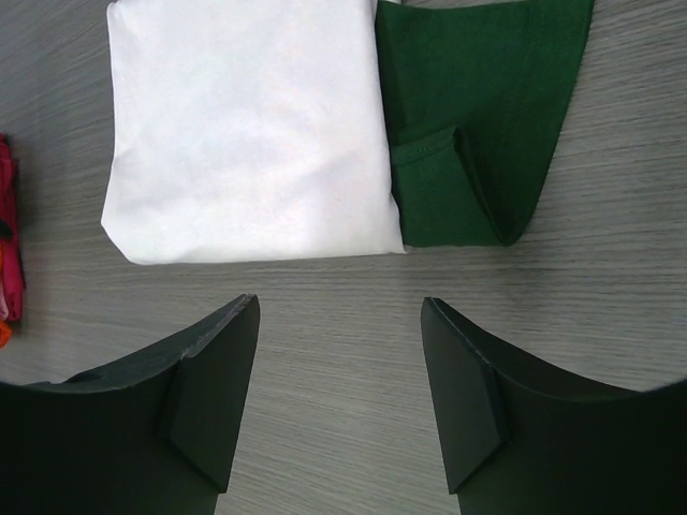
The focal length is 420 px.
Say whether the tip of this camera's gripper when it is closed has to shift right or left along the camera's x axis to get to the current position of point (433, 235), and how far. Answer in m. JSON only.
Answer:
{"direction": "right", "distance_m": 0.046}

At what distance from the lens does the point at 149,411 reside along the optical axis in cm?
6.8

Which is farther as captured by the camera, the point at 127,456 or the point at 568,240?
the point at 568,240

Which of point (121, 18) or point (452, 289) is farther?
point (121, 18)

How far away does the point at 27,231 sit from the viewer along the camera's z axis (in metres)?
0.494

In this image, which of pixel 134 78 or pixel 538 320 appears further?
pixel 134 78

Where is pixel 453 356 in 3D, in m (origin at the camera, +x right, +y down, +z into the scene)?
(0.027, 0.025, 0.106)

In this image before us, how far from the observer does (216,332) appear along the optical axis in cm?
10.5

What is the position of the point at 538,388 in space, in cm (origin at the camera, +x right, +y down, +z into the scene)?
(3.2, 2.2, 6.9)

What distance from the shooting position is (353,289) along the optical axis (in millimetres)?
254

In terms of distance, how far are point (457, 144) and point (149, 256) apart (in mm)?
230

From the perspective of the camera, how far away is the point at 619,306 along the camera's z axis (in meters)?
0.181

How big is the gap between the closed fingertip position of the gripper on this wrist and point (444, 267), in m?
0.093

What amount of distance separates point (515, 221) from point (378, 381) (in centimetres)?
11.9

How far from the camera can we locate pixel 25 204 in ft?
1.627

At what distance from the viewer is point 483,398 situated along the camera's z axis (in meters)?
0.084

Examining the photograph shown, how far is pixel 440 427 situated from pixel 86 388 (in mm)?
93

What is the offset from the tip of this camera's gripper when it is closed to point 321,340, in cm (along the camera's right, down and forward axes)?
(-1.2, 3.5, 11.8)

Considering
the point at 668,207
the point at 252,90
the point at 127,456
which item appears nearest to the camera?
the point at 127,456

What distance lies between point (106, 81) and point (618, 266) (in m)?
0.440

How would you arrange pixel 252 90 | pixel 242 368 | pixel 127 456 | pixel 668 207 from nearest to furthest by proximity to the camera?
1. pixel 127 456
2. pixel 242 368
3. pixel 668 207
4. pixel 252 90

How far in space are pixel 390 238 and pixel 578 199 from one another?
8.8 cm

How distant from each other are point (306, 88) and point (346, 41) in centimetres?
3.3

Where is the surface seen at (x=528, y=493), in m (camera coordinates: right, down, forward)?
(0.030, 0.039, 0.069)

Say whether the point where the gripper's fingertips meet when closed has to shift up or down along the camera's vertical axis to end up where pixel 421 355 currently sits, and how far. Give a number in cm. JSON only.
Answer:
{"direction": "down", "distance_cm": 3.6}

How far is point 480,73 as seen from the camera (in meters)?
0.208

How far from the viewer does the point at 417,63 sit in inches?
8.82
